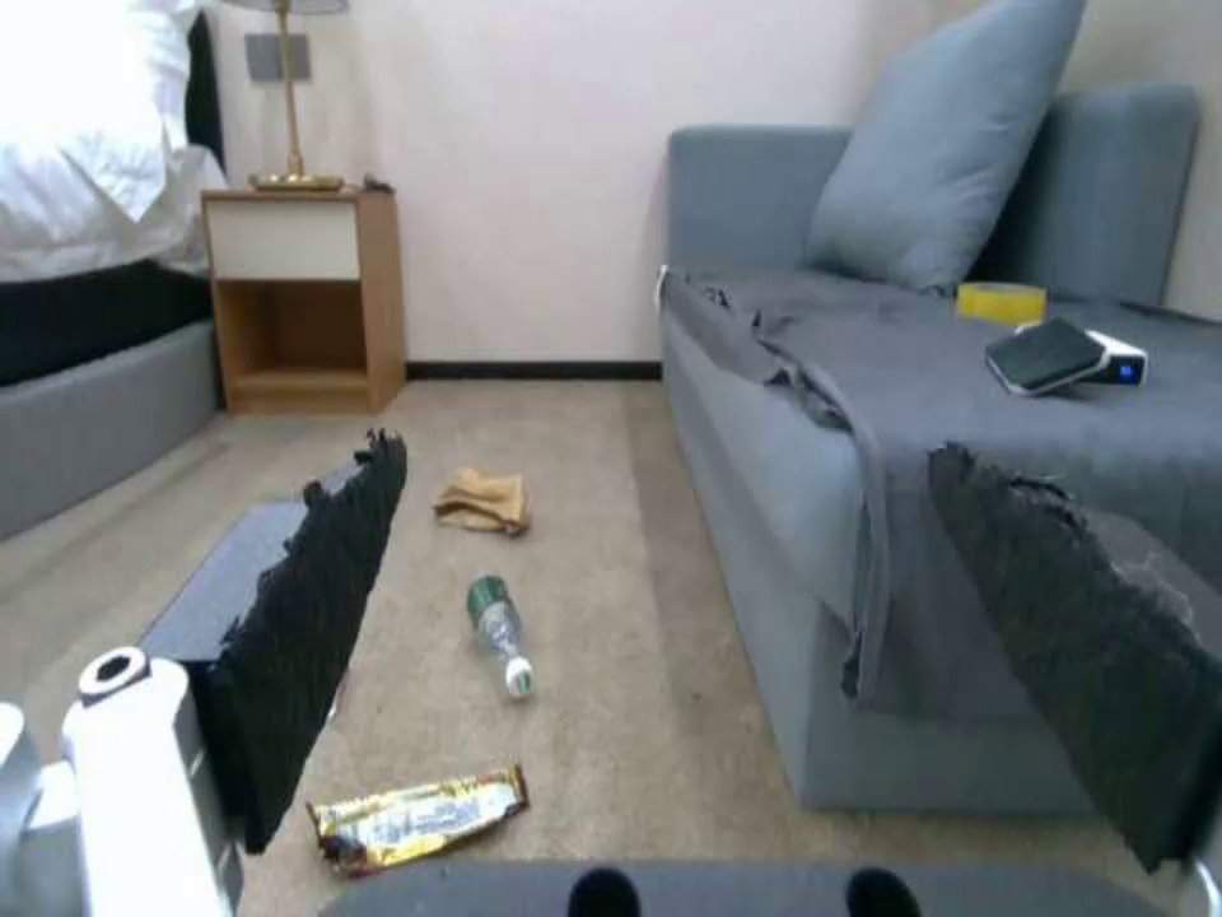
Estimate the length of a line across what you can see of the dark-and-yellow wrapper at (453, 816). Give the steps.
Physical span ~ 19.4 cm
Edge pixels: (317, 843), (529, 802)
Span in the image = sqrt((529 - 317)**2 + (843 - 802)**2) = 216 px
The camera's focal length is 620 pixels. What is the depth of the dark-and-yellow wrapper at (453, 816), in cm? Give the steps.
Depth = focal length * physical span / span in the image = 620 * 19.4 / 216 = 55.7 cm
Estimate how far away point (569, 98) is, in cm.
183.9
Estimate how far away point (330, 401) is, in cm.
168.0
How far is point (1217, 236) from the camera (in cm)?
97.8
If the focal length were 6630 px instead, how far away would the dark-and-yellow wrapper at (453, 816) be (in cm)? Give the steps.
Depth = focal length * physical span / span in the image = 6630 * 19.4 / 216 = 595.5 cm
